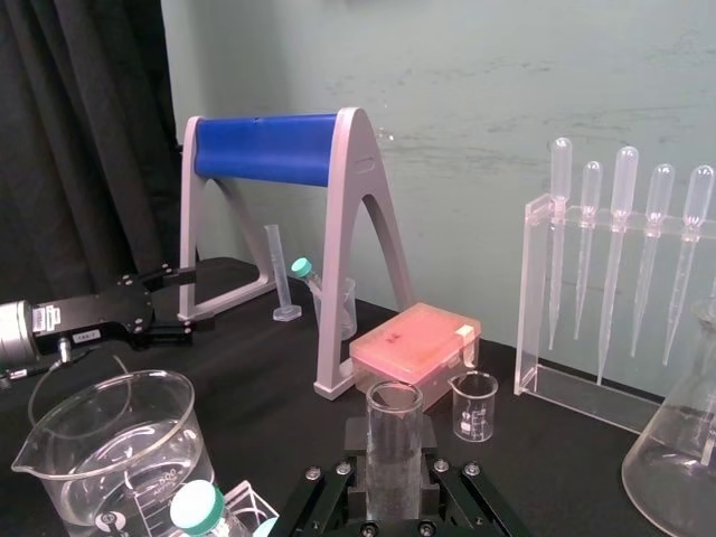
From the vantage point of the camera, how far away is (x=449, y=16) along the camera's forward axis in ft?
2.23

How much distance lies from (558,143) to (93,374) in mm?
565

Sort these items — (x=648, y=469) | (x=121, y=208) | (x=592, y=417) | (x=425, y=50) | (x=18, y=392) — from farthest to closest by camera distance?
(x=121, y=208)
(x=425, y=50)
(x=18, y=392)
(x=592, y=417)
(x=648, y=469)

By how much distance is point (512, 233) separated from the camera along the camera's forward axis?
735mm

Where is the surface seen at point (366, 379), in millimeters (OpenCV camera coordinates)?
(4, 104, 441)

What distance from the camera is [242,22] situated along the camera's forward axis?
3.306 ft

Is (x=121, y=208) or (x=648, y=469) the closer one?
(x=648, y=469)

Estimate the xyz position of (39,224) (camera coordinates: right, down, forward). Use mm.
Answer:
(-743, -118, 1005)

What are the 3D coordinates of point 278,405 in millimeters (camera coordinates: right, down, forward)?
(-86, 133, 450)

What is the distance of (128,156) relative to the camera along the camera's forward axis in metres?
0.85

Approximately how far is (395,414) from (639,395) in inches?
14.58

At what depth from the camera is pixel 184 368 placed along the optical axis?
1.736 ft

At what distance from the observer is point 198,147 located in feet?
1.88

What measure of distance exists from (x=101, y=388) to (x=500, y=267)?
0.64 metres

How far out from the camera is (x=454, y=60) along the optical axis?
0.70 metres

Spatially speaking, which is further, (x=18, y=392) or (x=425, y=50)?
(x=425, y=50)

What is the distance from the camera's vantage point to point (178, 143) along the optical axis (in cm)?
126.9

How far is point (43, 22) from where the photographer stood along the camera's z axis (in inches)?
32.51

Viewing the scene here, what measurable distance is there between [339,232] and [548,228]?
185 mm

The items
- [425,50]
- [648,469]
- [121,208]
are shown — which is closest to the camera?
[648,469]

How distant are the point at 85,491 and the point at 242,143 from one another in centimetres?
38.7

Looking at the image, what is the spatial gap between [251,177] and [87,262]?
2.530 feet
